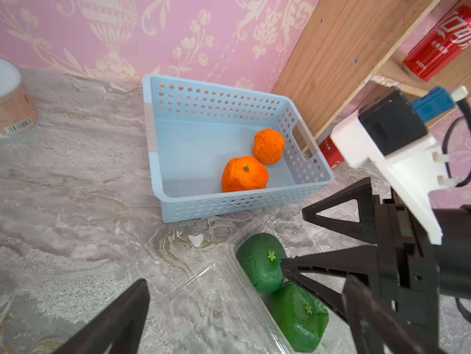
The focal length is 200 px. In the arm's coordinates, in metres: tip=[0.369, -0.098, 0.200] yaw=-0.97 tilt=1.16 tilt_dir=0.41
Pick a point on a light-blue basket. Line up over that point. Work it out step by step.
Light-blue basket: at (208, 119)
Going straight down, the gripper lands at: (183, 315)
Error right in the image ≈ -0.011 m (measured in the arm's xy plane; from this camera angle, the point appears right of the landing spot)
Error up in the image ≈ 0.311 m
Image right, in the arm's axes = (cos(yaw), sin(yaw)) = (cos(-0.97), sin(-0.97)) = (0.565, -0.825)
Image up, in the arm's axes = (-sin(yaw), cos(yaw)) = (0.825, 0.565)
Move = error right × image right + error up × image up = -0.011 × (0.565, -0.825) + 0.311 × (0.825, 0.565) = (0.250, 0.185) m
Target = tip + move = (0.369, -0.098) + (0.250, 0.185) = (0.619, 0.087) m
Length of the move = √(0.250² + 0.185²) = 0.311 m
Lined up to begin with (within 0.02 m)? 0.311 ≥ 0.02, so no
